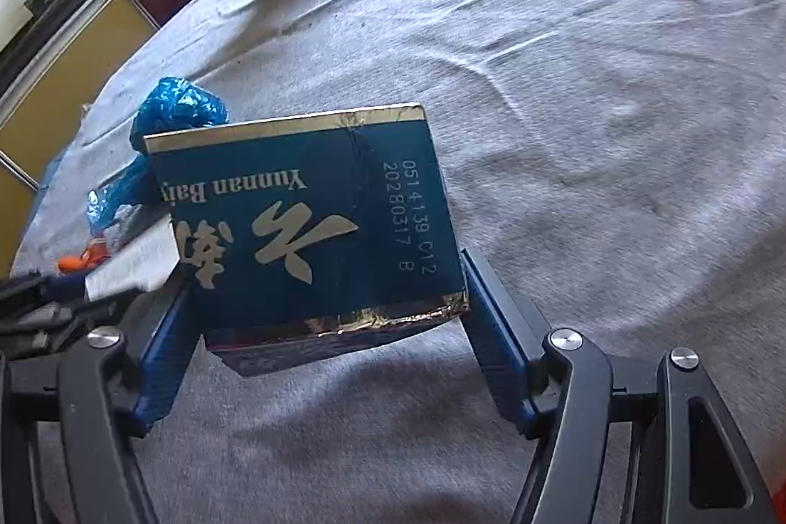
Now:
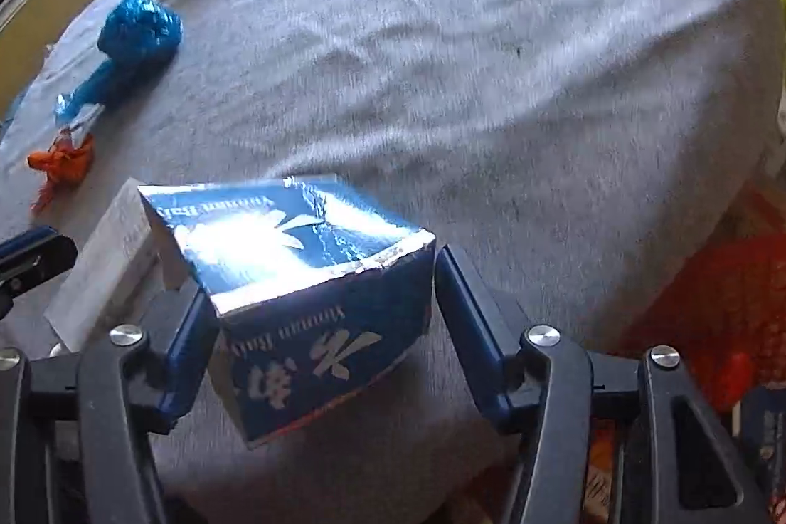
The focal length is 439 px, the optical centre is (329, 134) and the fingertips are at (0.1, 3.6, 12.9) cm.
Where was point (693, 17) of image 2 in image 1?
out of view
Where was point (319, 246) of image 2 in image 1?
out of view
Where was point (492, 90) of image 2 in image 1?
[628, 271]
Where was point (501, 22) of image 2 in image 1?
[630, 158]
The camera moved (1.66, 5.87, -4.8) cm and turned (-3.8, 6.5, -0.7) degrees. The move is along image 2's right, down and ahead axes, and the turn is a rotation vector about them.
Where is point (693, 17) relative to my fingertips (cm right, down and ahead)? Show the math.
In image 1: out of view, so can't triangulate
Depth by eye ≈ 14.2 cm
Right of the camera ≈ 16.5 cm
Down from the camera ≈ -5.3 cm
From the fingertips = (right, down, depth) - fingertips = (16.5, -5.3, 14.2) - (0.1, 3.6, 12.9) = (16.4, -8.9, 1.3) cm
Between the fingers? no
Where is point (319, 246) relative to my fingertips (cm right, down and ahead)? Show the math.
In image 1: out of view, so can't triangulate
Depth by eye ≈ 11.0 cm
Right of the camera = (x - centre x) · depth / focal length = (319 - 329) · 11.0 / 439 = -0.3 cm
Down from the camera = (y - centre y) · depth / focal length = (246 - 134) · 11.0 / 439 = 2.8 cm
From the fingertips = (right, down, depth) - fingertips = (-0.3, 2.8, 11.0) - (0.1, 3.6, 12.9) = (-0.4, -0.8, -1.9) cm
Between the fingers? maybe
